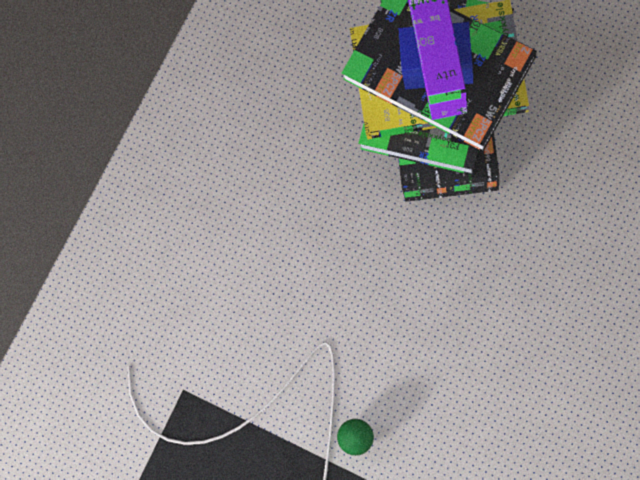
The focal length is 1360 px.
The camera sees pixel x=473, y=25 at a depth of 1.5 m.
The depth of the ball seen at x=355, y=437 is 1.6 m.
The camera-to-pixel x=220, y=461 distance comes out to 1.6 m.
